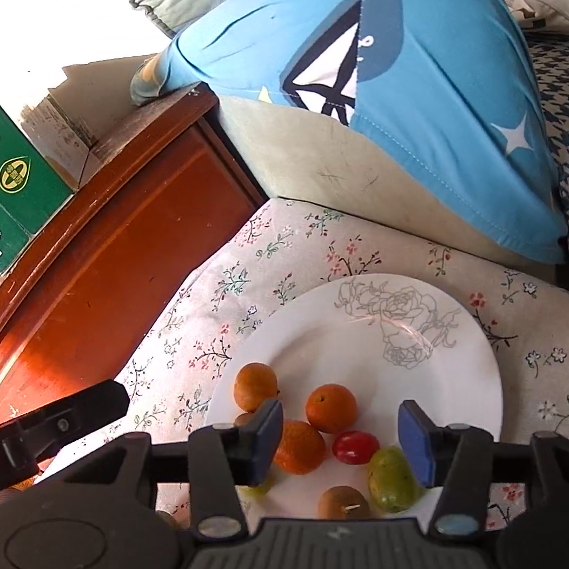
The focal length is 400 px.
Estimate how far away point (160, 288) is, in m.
0.410
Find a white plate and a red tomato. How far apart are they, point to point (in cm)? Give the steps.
White plate: at (441, 378), depth: about 22.2 cm
Red tomato: at (355, 447), depth: about 20.8 cm
Gap in the image plane: about 6.0 cm
Depth gap = 22.2 - 20.8 = 1.4 cm
Distance = sqrt(gap in the image plane^2 + depth gap^2) = sqrt(6.0^2 + 1.4^2) = 6.2 cm
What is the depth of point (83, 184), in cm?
30.4
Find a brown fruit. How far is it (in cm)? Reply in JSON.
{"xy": [344, 503], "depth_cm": 18.2}
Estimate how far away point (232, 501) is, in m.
0.063
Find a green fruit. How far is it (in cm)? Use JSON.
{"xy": [390, 478], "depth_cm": 18.0}
